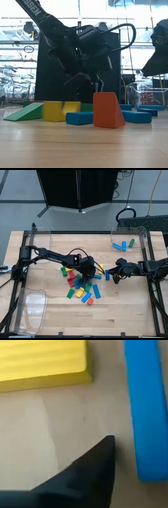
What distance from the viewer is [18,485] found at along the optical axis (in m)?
0.110

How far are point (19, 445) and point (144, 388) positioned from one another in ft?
0.212

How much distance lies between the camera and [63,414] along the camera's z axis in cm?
11.0

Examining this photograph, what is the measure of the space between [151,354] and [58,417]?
0.172 feet

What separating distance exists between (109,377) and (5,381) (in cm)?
4.7

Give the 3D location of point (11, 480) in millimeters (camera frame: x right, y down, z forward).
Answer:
(-32, 26, 111)

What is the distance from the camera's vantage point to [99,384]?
0.351ft

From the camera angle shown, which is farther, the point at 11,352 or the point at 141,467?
the point at 11,352

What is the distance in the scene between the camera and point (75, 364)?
0.099 meters

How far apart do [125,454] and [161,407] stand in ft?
0.094

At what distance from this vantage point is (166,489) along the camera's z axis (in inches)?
3.69

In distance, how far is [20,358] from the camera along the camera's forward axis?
10.6 cm

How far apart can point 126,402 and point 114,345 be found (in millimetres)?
30

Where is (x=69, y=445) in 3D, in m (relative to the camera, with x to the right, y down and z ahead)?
(-0.006, 0.010, 0.107)

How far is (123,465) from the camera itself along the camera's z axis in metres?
0.099

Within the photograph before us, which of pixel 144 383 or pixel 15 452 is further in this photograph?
pixel 15 452

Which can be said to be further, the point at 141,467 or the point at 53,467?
the point at 53,467

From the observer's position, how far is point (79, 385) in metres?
0.109

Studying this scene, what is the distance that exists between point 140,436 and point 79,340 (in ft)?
0.170

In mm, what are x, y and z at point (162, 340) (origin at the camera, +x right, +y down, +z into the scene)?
(38, -40, 100)

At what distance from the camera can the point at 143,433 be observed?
8.2 centimetres
